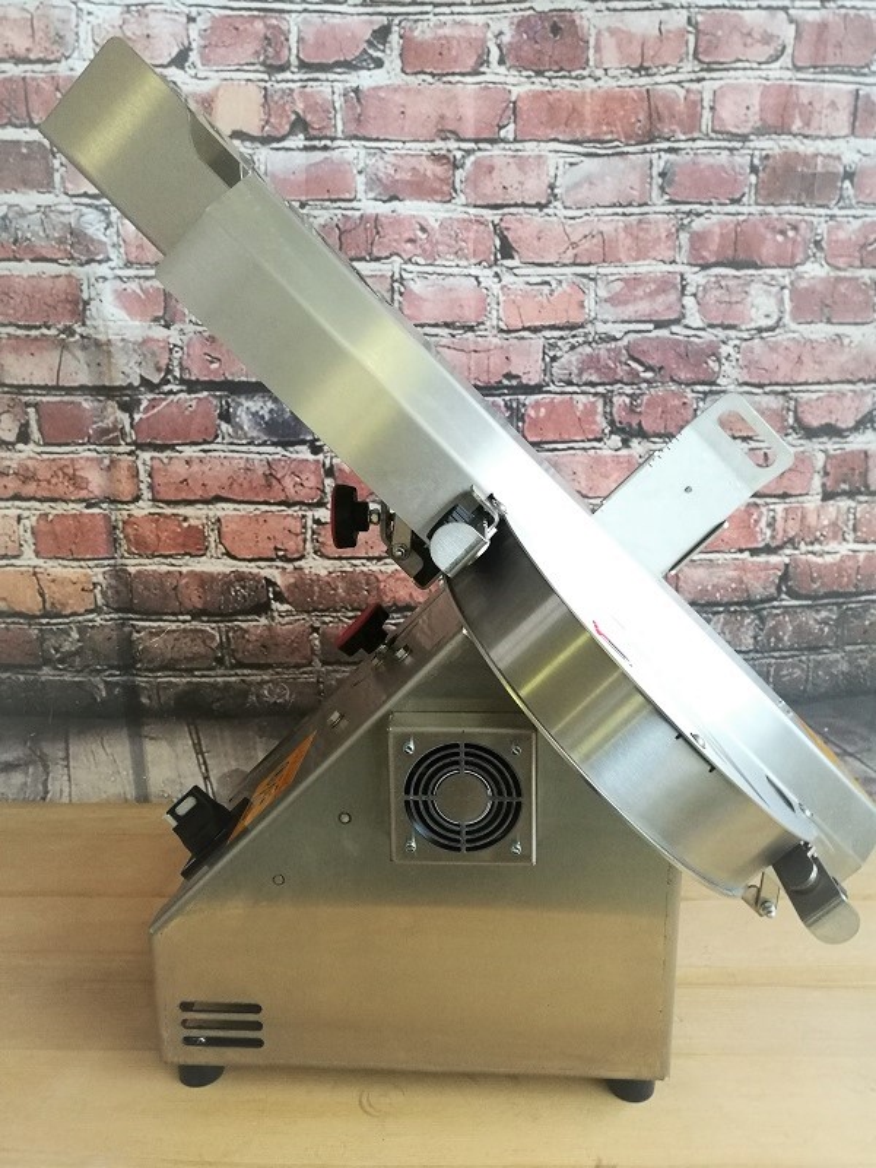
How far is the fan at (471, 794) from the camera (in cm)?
62.7
